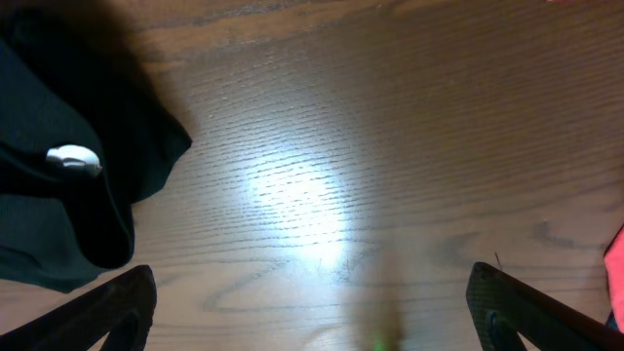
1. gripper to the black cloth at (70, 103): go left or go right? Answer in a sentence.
From the hand's current position, the black cloth is to the left.
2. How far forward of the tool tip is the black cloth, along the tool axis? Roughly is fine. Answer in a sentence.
The forward distance from the fingertips along the approach axis to the black cloth is 13 cm.
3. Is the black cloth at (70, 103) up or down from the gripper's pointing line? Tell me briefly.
It's up.
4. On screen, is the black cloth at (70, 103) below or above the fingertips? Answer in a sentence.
The black cloth at (70, 103) appears above the fingertips in the frame.
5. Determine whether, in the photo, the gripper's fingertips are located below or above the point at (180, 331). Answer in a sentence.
In the photo, the gripper's fingertips are above the point at (180, 331).
